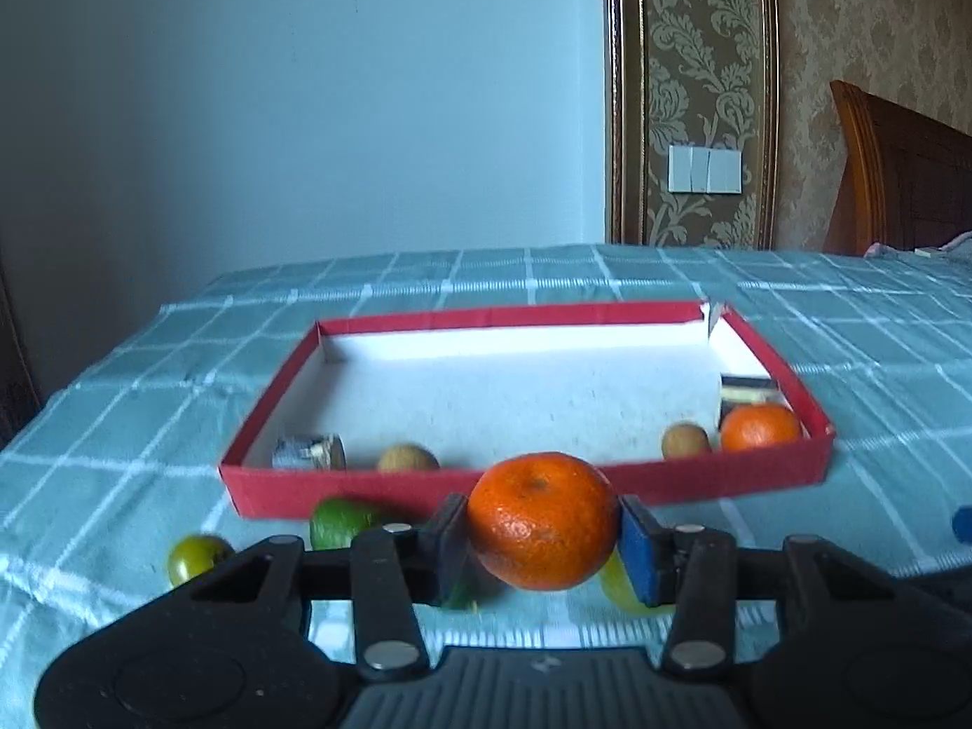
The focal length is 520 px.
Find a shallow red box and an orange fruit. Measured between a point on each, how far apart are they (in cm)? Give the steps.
Shallow red box: at (589, 381), depth ≈ 35.5 cm
Orange fruit: at (543, 514), depth ≈ 12.9 cm
Difference across the image ≈ 4.4 cm
Depth difference = 35.5 - 12.9 = 22.6 cm
Straight-line distance = sqrt(difference across the image^2 + depth difference^2) = sqrt(4.4^2 + 22.6^2) = 23.0 cm
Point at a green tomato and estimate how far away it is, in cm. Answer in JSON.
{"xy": [193, 555], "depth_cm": 17.0}
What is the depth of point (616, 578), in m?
0.19
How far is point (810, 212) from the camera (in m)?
1.11
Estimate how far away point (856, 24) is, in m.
0.93
